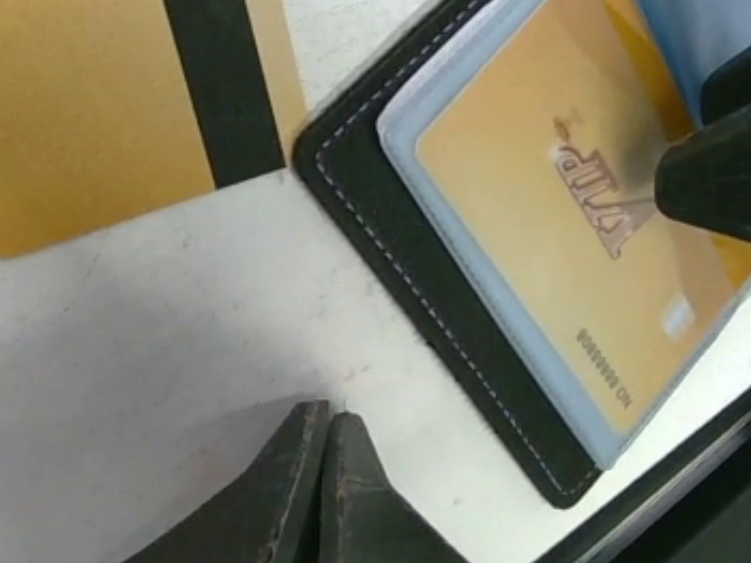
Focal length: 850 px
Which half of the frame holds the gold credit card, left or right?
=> right
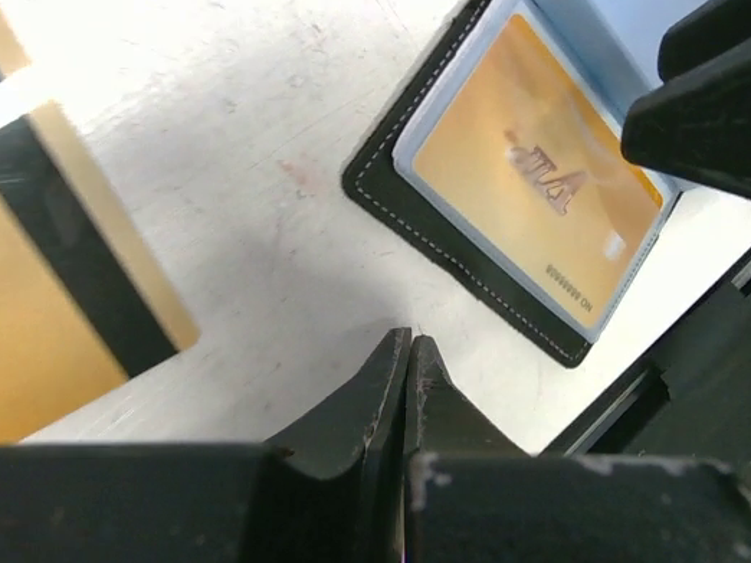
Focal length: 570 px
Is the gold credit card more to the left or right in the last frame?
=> right
